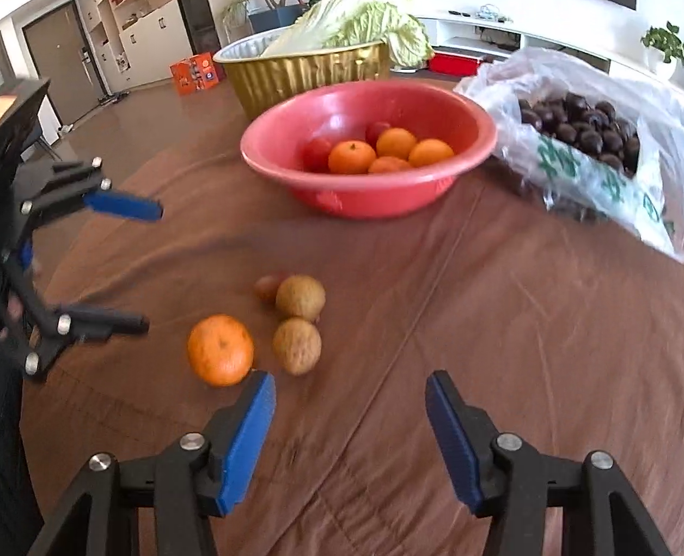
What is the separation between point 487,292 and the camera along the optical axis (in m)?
0.188

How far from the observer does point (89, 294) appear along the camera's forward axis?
236 millimetres

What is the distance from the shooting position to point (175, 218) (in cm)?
28.1

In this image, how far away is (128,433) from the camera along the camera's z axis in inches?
6.02

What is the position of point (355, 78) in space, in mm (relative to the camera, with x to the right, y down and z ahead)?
(14, -226, 328)

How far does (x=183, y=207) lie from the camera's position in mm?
292

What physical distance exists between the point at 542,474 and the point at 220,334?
0.150 m

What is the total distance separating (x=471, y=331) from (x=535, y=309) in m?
0.045

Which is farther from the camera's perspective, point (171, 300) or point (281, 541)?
point (171, 300)

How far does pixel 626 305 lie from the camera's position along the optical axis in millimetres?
164

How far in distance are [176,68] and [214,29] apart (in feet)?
1.674

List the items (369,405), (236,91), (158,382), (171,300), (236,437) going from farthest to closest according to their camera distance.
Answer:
(236,91) > (171,300) > (158,382) > (369,405) > (236,437)

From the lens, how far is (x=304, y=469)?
136 millimetres

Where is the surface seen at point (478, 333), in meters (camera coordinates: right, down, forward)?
(0.075, 0.030, 0.171)

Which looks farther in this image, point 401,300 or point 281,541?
point 401,300

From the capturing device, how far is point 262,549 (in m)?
0.110

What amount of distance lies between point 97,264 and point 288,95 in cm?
26.8

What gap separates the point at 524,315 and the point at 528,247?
0.058m

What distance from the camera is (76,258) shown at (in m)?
0.279

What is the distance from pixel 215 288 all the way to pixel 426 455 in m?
0.167

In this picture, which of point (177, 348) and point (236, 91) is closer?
point (177, 348)

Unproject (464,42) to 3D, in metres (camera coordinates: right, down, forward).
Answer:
(0.737, -1.454, 1.573)

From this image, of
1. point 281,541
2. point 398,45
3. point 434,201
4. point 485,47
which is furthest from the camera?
point 485,47
